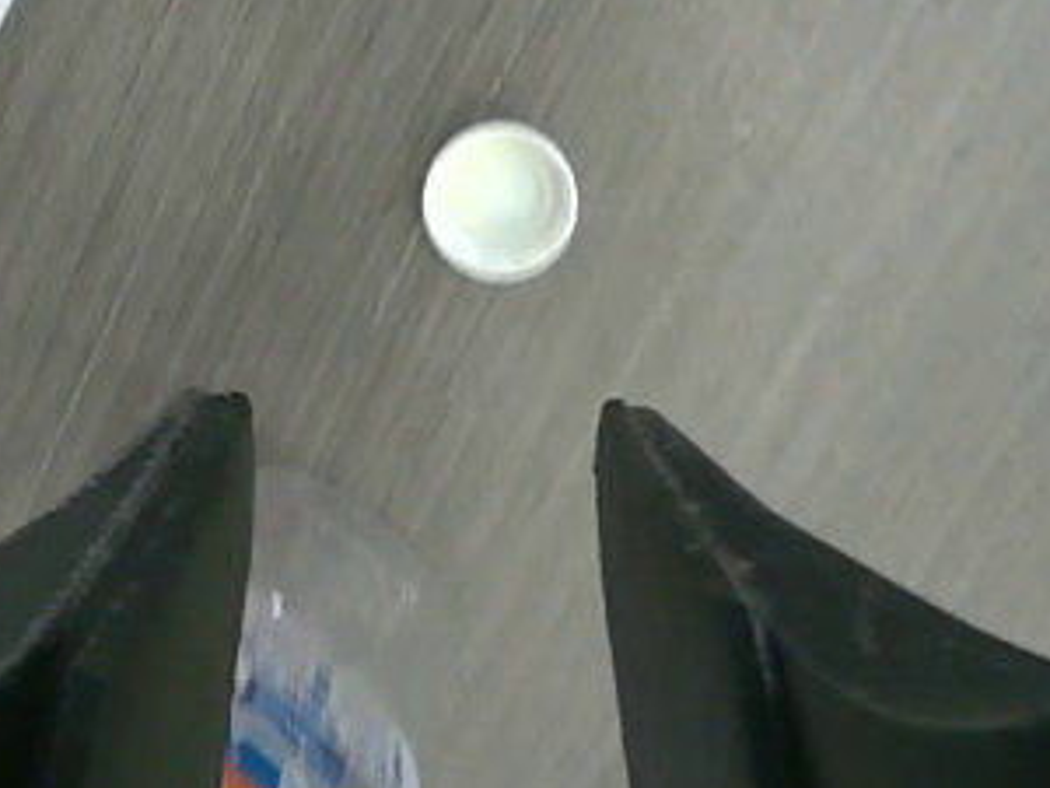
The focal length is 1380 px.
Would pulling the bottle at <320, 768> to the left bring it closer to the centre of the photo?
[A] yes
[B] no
B
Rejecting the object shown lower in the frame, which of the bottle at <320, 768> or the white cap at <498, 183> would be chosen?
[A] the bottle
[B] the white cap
B
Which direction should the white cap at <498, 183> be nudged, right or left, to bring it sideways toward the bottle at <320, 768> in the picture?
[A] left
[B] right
A
